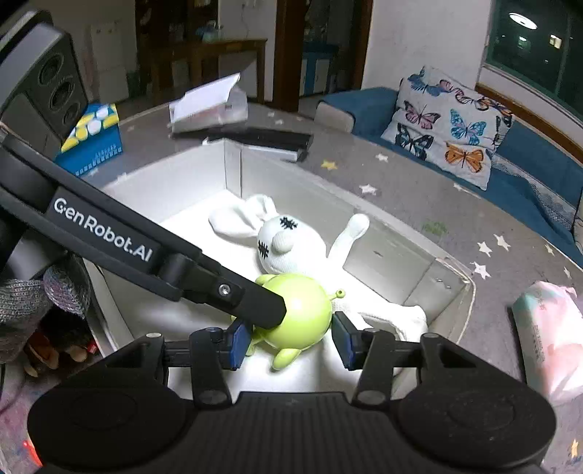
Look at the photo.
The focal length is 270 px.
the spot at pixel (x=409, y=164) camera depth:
41.5 cm
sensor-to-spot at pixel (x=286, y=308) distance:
13.0 cm
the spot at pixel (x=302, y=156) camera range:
39.5 cm
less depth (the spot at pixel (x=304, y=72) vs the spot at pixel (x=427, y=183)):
The spot at pixel (x=427, y=183)
